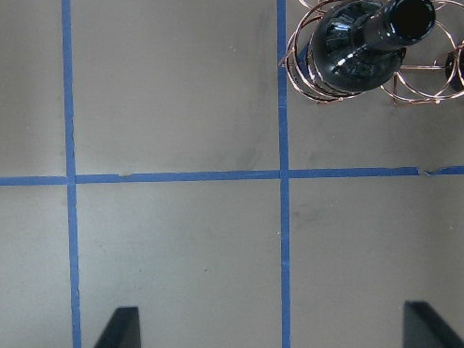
Query: I'd like to know the vertical offset, gripper frame, from my fingers' line to the bottle at (359, 39). Reply in plain English.
Result: To bring the jaws onto the bottle at (359, 39) vertically in the wrist view, the gripper should travel 12.4 centimeters up.
Query: Need the left-right offset of the bottle at (359, 39) wrt the fingertips. Reply in plain English.
Result: The lateral offset of the bottle at (359, 39) from the gripper fingertips is 7.2 centimeters to the right.
